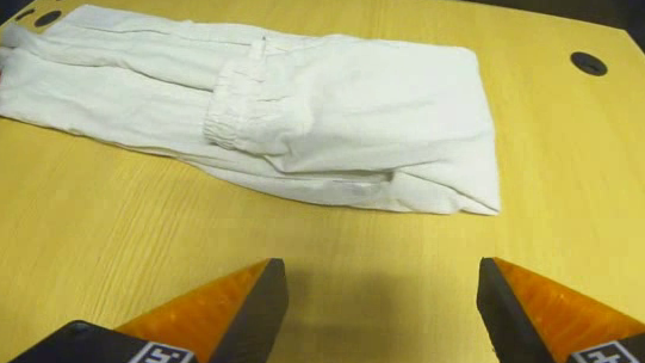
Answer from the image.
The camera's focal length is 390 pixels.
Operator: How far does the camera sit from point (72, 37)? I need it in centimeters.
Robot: Roughly 43.6 cm from the viewpoint.
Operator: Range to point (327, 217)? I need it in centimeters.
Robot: 27.9 cm, roughly.
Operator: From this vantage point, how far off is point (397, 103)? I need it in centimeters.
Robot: The camera is 29.6 cm from point (397, 103).
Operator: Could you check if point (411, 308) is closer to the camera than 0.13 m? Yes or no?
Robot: No
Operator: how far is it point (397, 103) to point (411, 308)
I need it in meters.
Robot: The distance is about 0.178 m.
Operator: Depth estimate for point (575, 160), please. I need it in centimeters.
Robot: It's roughly 29.5 cm from the lens.
